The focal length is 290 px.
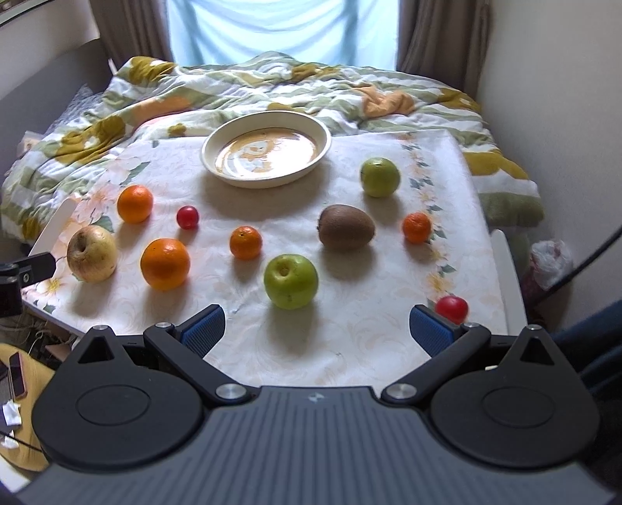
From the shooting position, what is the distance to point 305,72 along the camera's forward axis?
3.685ft

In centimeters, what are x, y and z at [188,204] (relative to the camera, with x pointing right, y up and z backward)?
(-17.7, 4.7, -38.0)

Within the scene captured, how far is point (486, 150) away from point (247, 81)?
924 mm

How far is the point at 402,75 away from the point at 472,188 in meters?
1.068

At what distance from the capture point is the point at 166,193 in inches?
15.67

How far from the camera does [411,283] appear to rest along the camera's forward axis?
0.984 ft

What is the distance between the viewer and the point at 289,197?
1.259 feet

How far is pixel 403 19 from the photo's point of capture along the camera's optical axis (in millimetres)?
1081

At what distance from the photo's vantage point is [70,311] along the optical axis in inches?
10.50

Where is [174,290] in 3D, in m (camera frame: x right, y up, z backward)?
(-0.156, -0.058, -0.295)

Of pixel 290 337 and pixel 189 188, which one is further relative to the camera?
pixel 189 188

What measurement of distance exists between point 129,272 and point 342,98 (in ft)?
2.650

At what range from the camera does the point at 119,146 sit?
0.872m

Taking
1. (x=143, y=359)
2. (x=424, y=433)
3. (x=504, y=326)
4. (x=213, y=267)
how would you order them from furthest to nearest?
(x=213, y=267) > (x=504, y=326) > (x=143, y=359) > (x=424, y=433)

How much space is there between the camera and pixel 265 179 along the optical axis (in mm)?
355

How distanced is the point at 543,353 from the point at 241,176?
1.332ft

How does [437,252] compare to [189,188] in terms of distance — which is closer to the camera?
[437,252]

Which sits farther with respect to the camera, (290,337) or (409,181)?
(409,181)

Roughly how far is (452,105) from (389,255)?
0.957m

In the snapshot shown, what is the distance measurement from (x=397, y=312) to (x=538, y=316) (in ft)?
2.426

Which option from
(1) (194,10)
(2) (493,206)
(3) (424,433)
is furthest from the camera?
(1) (194,10)

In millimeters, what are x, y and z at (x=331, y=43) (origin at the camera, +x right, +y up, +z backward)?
(96, 1077, -1340)

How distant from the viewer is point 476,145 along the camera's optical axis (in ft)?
2.572
